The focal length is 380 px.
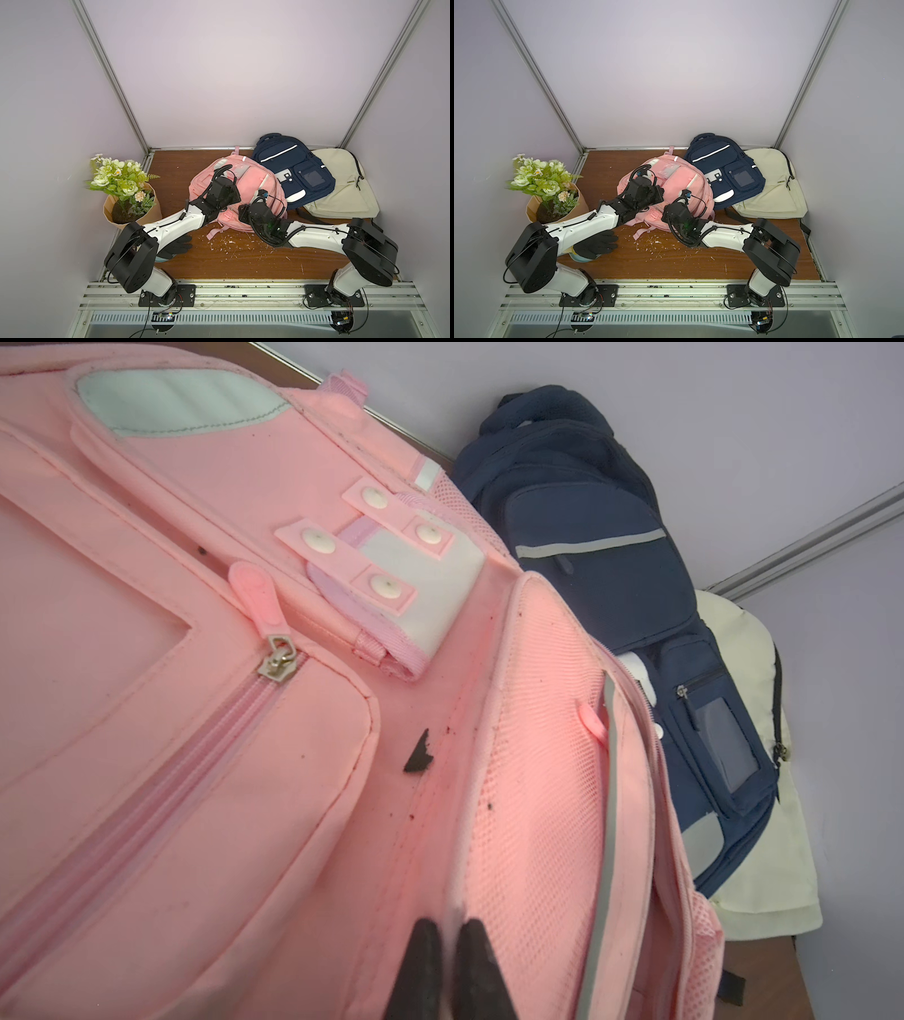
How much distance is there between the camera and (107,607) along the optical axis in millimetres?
125

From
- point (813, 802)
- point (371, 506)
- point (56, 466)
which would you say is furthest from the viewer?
point (813, 802)

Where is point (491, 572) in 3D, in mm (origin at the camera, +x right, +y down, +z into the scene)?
(24, -62, 233)

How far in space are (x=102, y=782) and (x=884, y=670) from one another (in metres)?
0.723

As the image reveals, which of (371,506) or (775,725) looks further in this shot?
(775,725)

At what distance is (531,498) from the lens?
1.074 feet

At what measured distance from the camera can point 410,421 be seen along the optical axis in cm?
39.9

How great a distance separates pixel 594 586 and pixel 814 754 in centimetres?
41.3

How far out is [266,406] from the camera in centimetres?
22.4

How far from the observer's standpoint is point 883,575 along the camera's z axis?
49.9 centimetres

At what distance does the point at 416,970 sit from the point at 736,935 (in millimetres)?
455

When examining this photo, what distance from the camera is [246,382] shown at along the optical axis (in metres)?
0.225

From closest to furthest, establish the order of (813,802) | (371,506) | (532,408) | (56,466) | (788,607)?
(56,466)
(371,506)
(532,408)
(813,802)
(788,607)

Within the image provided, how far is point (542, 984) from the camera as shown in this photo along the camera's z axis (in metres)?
0.107

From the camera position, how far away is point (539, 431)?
0.345 meters

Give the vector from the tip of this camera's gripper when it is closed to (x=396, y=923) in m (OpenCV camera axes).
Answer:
(-0.013, 0.012, 0.012)

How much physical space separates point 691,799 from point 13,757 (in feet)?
1.310

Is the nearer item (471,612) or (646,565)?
(471,612)

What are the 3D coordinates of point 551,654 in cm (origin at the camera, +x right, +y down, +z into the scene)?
(4.6, -1.1, 17.9)

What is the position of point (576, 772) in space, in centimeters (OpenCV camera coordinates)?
(5.1, 3.6, 15.8)

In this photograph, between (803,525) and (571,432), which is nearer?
(571,432)

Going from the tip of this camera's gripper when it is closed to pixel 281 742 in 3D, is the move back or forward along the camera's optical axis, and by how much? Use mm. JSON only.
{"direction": "forward", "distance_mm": 32}

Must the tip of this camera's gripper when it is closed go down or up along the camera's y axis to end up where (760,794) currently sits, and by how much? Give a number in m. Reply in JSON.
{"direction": "down", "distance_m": 0.049}

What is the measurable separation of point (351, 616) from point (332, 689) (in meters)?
0.036

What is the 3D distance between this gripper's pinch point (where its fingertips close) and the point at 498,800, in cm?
3.3

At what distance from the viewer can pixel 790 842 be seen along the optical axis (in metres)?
0.463
